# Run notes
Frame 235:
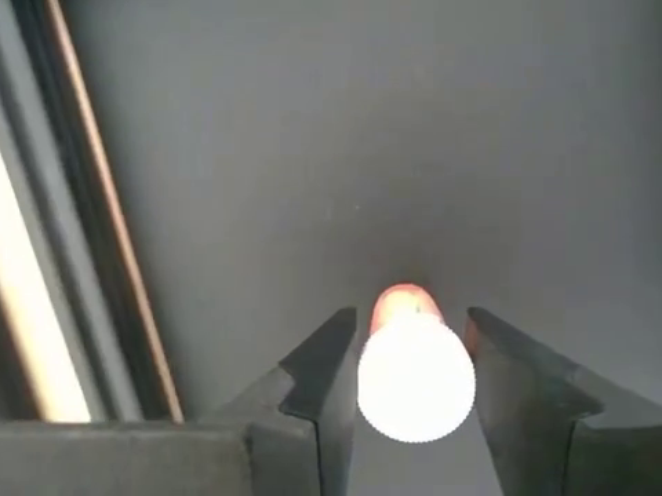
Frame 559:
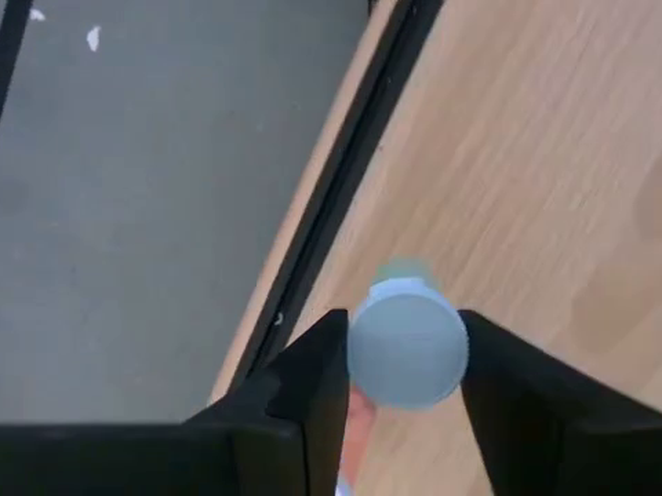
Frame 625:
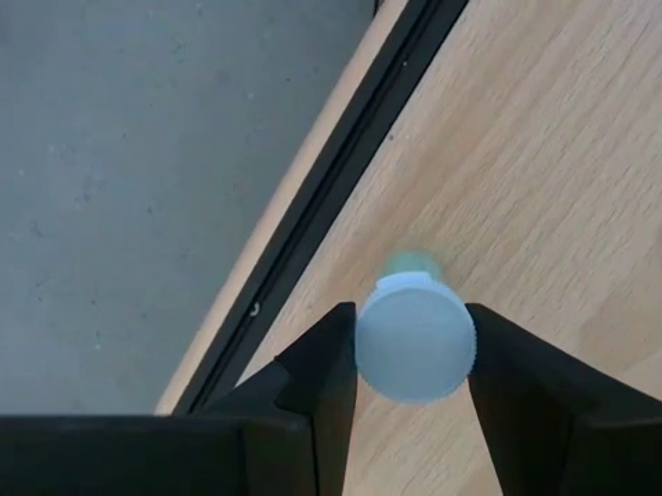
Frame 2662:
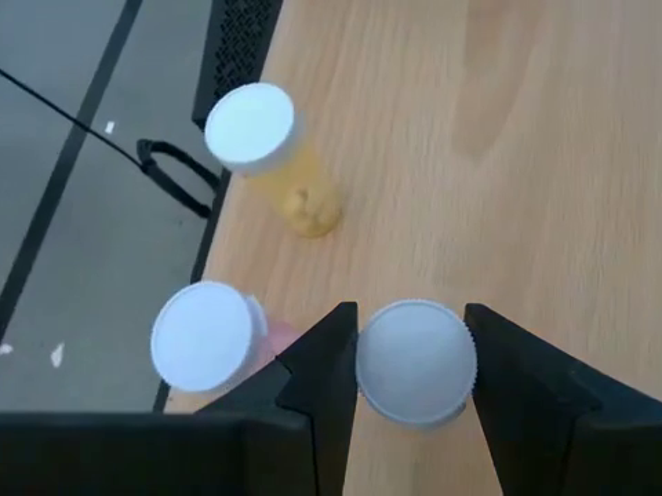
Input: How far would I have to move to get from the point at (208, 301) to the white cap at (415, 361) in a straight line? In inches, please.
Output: About 2.0 inches
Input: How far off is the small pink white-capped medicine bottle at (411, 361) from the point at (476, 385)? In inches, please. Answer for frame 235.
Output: About 0.6 inches
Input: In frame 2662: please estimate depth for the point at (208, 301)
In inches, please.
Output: About 4.2 inches
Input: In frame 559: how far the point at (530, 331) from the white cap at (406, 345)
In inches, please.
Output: About 3.6 inches
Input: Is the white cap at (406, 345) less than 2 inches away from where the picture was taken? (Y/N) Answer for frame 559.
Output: N
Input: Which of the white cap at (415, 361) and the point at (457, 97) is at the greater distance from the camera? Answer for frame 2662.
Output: The point at (457, 97)
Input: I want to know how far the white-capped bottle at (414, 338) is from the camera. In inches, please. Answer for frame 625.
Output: About 3.6 inches
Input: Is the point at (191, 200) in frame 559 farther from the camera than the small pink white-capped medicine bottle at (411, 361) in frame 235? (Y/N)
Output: Y
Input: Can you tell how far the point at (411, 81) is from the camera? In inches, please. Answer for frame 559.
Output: About 6.3 inches
